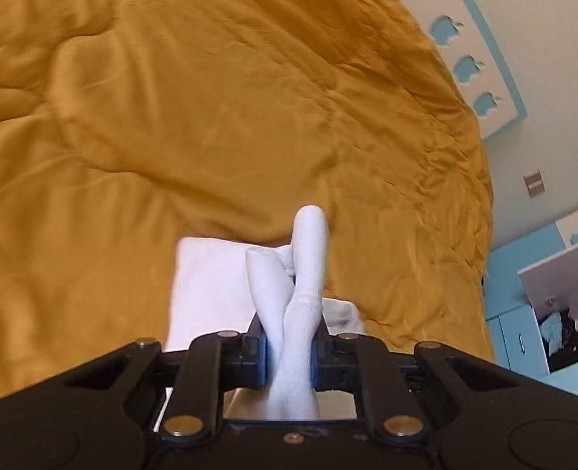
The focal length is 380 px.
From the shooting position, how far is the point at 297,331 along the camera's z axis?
4.50 inches

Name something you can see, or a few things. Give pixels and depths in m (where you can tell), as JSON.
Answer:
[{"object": "white garment", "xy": [302, 292]}, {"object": "quilted yellow cover", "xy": [133, 99], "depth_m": 0.278}]

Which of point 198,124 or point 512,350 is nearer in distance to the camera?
point 198,124

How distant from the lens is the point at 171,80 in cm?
32.3

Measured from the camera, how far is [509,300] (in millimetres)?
1675

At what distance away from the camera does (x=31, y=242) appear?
182 millimetres

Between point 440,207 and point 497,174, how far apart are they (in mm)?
828

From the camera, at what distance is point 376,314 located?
1.555 feet

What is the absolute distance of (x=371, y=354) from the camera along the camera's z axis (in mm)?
91

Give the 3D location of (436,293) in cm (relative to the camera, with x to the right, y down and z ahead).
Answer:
(26.1, 10.5, 62.6)

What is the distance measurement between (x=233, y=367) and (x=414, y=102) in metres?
0.920

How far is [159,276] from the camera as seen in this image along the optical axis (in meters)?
0.246

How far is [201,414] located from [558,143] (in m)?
1.811

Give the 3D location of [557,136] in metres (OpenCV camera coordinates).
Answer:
(1.182, -0.426, 1.299)

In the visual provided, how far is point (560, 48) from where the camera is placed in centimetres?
99.8

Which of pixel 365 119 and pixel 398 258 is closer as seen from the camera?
pixel 398 258

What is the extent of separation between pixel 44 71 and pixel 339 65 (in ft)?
2.042

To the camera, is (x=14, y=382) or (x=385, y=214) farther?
(x=385, y=214)
